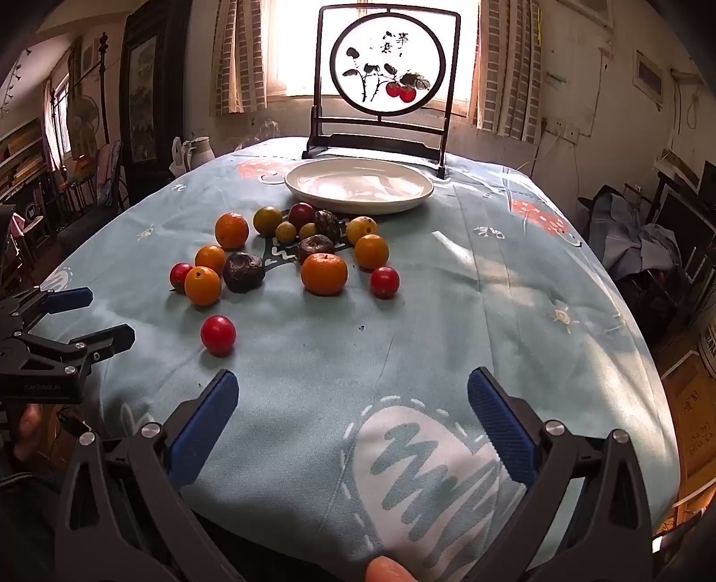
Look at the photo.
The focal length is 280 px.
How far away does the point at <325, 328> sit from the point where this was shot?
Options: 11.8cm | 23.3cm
23.3cm
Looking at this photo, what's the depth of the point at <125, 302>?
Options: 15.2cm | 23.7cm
23.7cm
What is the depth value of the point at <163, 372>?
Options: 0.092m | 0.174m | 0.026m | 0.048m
0.174m
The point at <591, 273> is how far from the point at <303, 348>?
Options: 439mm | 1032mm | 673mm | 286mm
439mm
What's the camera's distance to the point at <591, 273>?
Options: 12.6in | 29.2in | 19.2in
12.6in
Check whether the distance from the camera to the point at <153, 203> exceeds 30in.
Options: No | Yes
No
